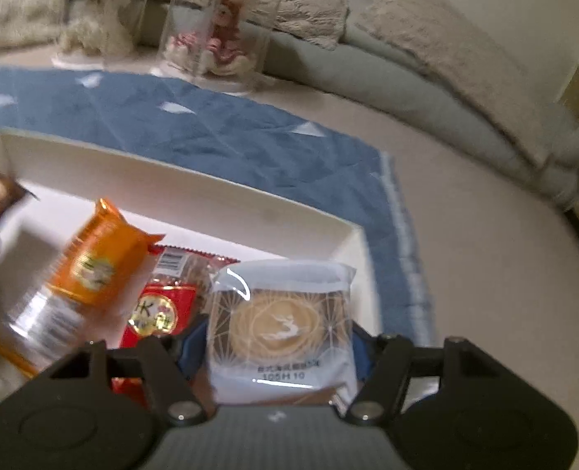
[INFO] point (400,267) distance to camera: 27.1 cm.
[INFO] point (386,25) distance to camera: 61.0 cm.
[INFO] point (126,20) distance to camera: 50.3 cm.
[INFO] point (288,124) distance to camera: 38.3 cm.
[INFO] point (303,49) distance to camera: 61.4 cm.
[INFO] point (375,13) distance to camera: 60.3 cm.
